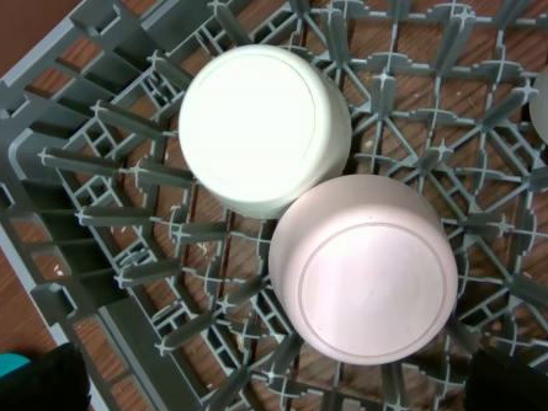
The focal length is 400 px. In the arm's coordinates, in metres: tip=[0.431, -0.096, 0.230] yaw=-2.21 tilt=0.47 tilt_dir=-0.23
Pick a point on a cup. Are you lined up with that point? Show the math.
Cup: pixel (362, 268)
Going straight down, the gripper lands at: (323, 283)
Error right in the picture ≈ 0.021 m
Error up in the picture ≈ 0.008 m
Picture right, in the arm's axes = (cos(yaw), sin(yaw)) = (cos(-2.21), sin(-2.21)) = (-0.597, -0.803)
Picture up, in the arm's axes = (-sin(yaw), cos(yaw)) = (0.803, -0.597)
Move = error right × picture right + error up × picture up = 0.021 × (-0.597, -0.803) + 0.008 × (0.803, -0.597) = (-0.006, -0.022) m
Goal = tip + move = (0.431, -0.096) + (-0.006, -0.022) = (0.425, -0.118) m
Distance to move = √((-0.006)² + (-0.022)²) = 0.023 m
Lined up (within 0.02 m)? 0.023 ≥ 0.02, so no
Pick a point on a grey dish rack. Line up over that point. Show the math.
Grey dish rack: pixel (70, 161)
Going straight down, the gripper lands at: (323, 283)
Error right in the picture ≈ -0.190 m
Error up in the picture ≈ 0.078 m
Picture right, in the arm's axes = (cos(yaw), sin(yaw)) = (cos(-2.21), sin(-2.21)) = (-0.597, -0.803)
Picture up, in the arm's axes = (-sin(yaw), cos(yaw)) = (0.803, -0.597)
Move = error right × picture right + error up × picture up = -0.190 × (-0.597, -0.803) + 0.078 × (0.803, -0.597) = (0.176, 0.106) m
Goal = tip + move = (0.431, -0.096) + (0.176, 0.106) = (0.607, 0.010) m
Distance to move = √(0.176² + 0.106²) = 0.205 m
Already lined up (within 0.02 m)? 0.205 ≥ 0.02, so no
